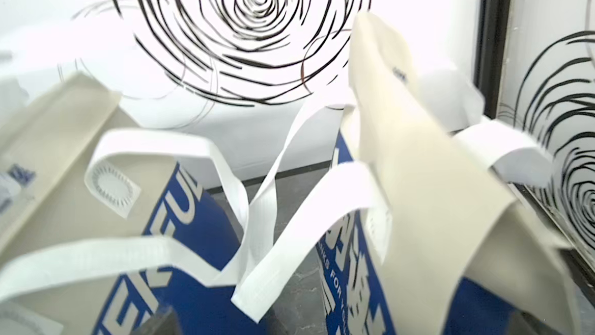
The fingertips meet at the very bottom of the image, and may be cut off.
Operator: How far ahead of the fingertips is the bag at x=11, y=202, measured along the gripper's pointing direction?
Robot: 5.4 cm from the fingertips.
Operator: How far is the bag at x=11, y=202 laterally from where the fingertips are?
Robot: Estimate: 14.2 cm to the left.
